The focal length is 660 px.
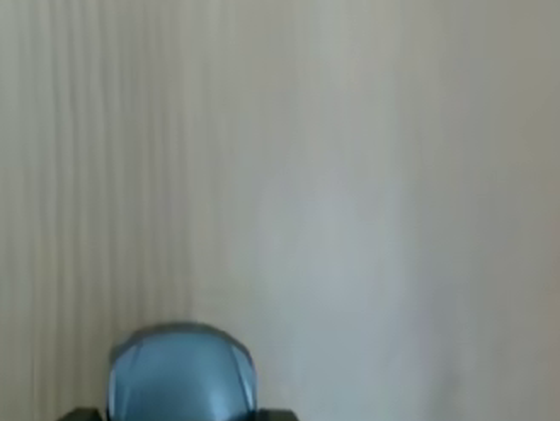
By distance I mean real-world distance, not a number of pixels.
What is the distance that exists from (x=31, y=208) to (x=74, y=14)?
0.047 m

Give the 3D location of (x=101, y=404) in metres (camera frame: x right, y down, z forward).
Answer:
(-0.040, 0.043, 0.143)

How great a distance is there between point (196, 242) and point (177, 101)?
0.112 feet

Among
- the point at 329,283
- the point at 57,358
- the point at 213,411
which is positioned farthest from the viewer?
the point at 329,283

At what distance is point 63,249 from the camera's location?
147mm

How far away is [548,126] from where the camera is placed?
0.617 feet

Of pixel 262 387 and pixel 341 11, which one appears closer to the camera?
pixel 262 387

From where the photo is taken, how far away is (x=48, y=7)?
0.504 feet

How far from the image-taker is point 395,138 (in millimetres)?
174

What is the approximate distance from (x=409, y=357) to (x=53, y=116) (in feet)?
0.341

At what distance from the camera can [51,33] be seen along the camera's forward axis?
0.153 m

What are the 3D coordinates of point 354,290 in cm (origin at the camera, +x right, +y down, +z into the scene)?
(1.9, 2.0, 16.5)

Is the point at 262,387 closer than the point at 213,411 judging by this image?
No

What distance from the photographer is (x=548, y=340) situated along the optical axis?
0.179 metres

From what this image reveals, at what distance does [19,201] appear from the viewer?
0.145 metres

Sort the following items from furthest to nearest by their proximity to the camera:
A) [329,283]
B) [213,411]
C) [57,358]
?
[329,283] → [57,358] → [213,411]

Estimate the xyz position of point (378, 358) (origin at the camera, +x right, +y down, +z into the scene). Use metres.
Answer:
(0.025, 0.037, 0.164)

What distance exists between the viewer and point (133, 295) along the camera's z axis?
149 millimetres

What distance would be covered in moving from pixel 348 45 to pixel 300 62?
0.014 meters

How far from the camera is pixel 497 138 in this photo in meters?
0.183

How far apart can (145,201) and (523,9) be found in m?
0.120

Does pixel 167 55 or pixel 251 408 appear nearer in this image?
pixel 251 408

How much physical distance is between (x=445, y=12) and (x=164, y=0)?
76 millimetres
